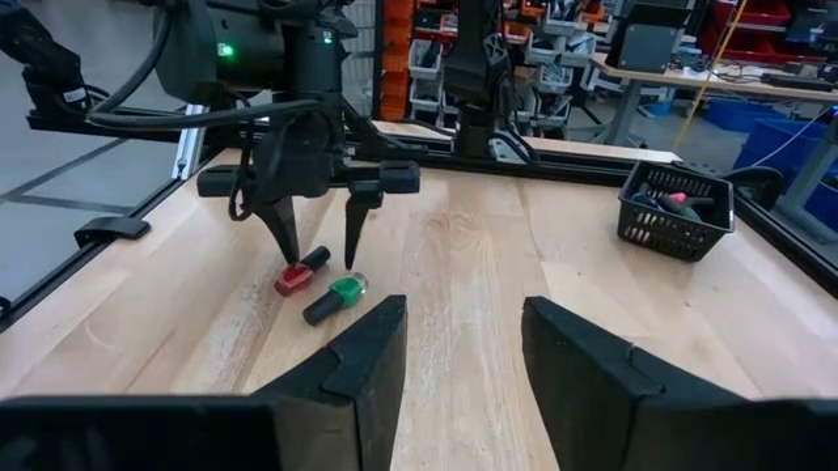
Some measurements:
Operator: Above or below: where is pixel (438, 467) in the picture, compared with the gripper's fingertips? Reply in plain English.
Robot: Pixel (438, 467) appears below the gripper's fingertips in the picture.
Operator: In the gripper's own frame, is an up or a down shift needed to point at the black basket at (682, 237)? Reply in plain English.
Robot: Shift down.
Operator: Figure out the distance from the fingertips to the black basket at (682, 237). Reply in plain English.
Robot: Approximately 0.427 m.
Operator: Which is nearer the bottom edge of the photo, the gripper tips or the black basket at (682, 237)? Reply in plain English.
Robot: The gripper tips are closer to the bottom edge than the black basket at (682, 237).
